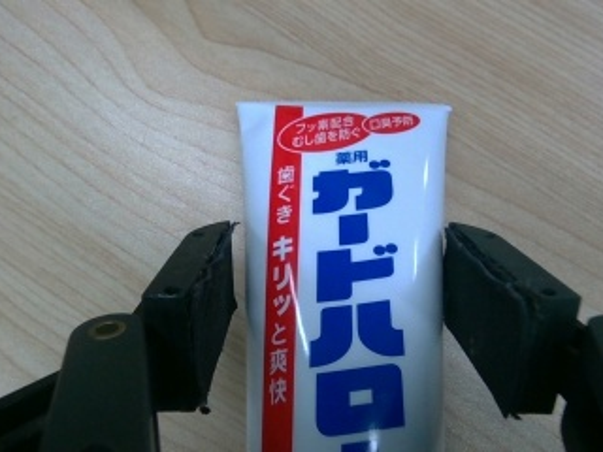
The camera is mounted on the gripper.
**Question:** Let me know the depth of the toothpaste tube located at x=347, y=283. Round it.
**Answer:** 8 centimetres

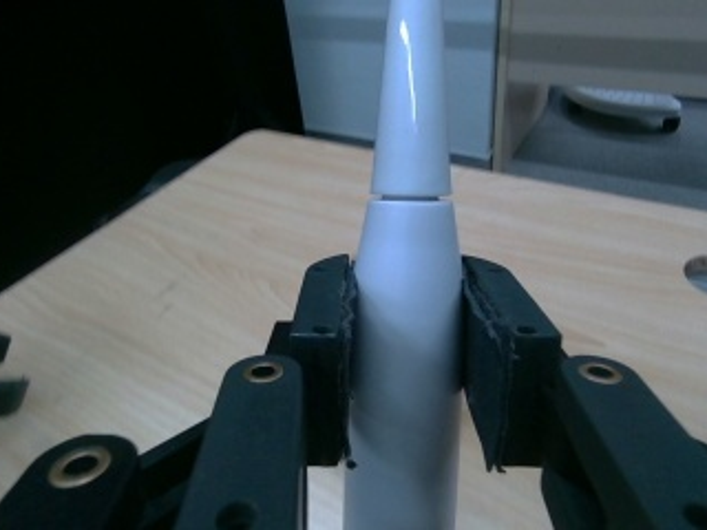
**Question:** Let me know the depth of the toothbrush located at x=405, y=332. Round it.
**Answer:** 9 centimetres

